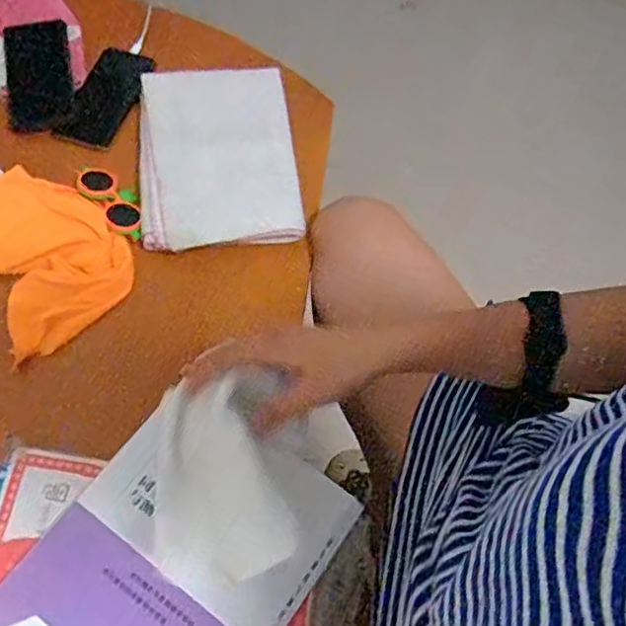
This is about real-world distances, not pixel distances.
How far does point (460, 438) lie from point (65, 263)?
43.5 cm

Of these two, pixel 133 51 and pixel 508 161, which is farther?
pixel 133 51

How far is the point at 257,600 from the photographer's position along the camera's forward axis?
51.3 centimetres

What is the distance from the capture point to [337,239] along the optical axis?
697mm

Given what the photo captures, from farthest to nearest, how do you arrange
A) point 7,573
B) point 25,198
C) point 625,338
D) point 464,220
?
point 464,220
point 25,198
point 7,573
point 625,338

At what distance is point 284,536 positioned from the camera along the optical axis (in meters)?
0.527

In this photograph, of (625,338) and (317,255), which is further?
(317,255)

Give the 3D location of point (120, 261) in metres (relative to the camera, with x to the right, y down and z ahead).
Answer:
(-0.205, -0.055, 0.662)

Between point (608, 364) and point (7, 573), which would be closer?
point (608, 364)

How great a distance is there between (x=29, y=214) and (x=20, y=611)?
0.387 metres

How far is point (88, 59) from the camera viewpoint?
2.557ft

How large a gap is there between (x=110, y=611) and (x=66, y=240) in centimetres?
37.1

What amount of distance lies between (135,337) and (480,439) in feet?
1.212

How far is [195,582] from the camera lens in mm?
513

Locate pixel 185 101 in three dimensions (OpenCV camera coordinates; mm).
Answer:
(-151, -250, 731)

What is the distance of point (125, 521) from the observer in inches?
20.82

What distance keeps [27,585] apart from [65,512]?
0.061 metres

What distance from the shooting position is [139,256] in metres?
0.667

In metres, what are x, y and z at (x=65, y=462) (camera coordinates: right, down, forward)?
(-0.221, 0.134, 0.555)

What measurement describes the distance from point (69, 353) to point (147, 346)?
3.07 inches

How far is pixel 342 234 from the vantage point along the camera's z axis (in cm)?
69.5

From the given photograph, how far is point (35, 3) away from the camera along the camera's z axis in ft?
2.501

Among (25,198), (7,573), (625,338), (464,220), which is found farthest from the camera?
(464,220)
